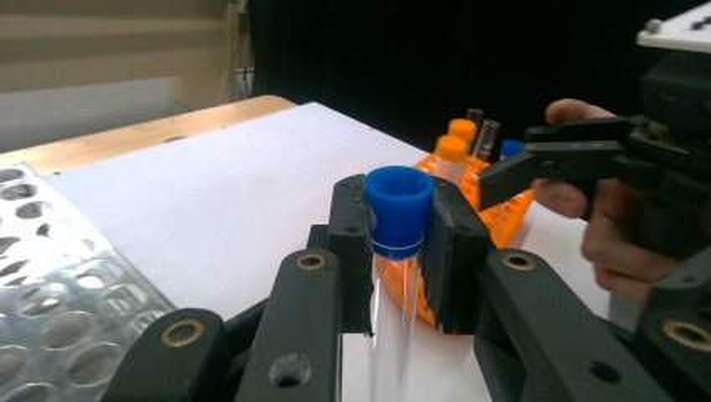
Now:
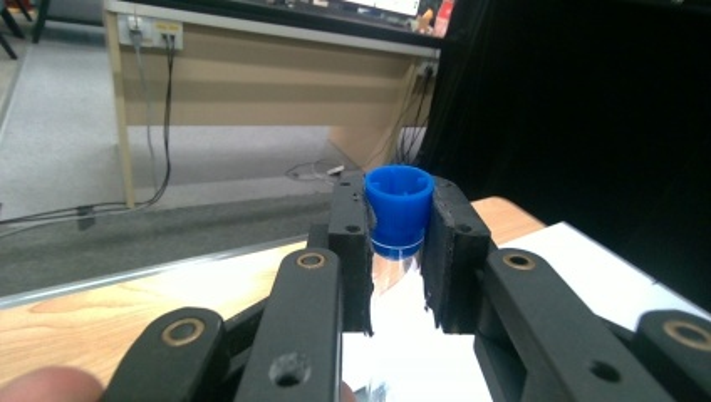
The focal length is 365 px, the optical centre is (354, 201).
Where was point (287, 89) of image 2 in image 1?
[91, 41]
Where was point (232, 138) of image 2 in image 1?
[50, 111]
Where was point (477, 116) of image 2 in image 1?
[295, 45]
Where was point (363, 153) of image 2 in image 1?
[207, 103]
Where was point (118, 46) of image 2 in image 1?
out of view
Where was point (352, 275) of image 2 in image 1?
on the gripper
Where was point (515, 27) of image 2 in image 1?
out of view
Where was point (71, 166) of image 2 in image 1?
out of view
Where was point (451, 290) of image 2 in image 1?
on the gripper
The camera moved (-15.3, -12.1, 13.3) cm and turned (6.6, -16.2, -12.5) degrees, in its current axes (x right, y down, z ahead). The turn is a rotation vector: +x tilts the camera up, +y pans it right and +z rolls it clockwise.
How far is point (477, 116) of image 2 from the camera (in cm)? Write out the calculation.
In image 1: (295, 45)
Lens distortion: small
Without the rotation = (295, 45) rotated by (-6.6, 16.2, 12.5) degrees = (428, 94)
Disparity in x = 428 − 477 = -49 px
Pixels from centre = 428 − 354 = 74 px
Depth = (focal length × move right − pixels from centre × move ahead) ÷ disparity = (365 × (-15.3) − 74 × 13.3) ÷ (-49) = (-5584.5 − 984.2) ÷ (-49) = -6568.7 ÷ (-49) = 134.1 cm
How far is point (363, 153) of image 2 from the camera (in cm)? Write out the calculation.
In image 1: (207, 103)
Lens distortion: small
Without the rotation = (207, 103) rotated by (-6.6, 16.2, 12.5) degrees = (337, 135)
Disparity in x = 337 − 363 = -26 px
Pixels from centre = 337 − 354 = -17 px
Depth = (focal length × move right − pixels from centre × move ahead) ÷ disparity = (365 × (-15.3) − (-17) × 13.3) ÷ (-26) = (-5584.5 − (-226.1)) ÷ (-26) = -5358.4 ÷ (-26) = 206.1 cm
